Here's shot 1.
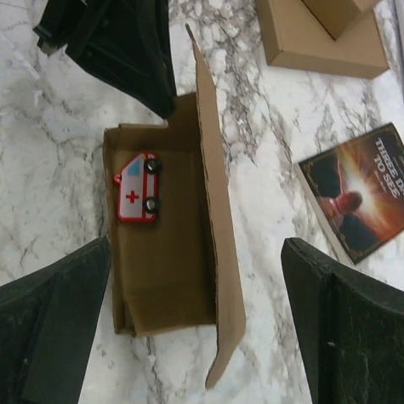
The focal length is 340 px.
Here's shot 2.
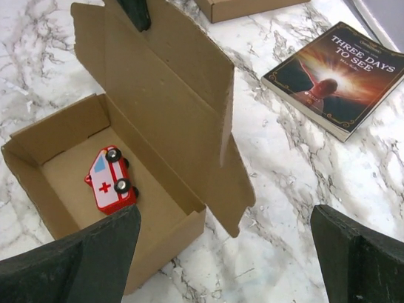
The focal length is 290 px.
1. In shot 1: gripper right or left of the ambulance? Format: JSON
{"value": "right"}
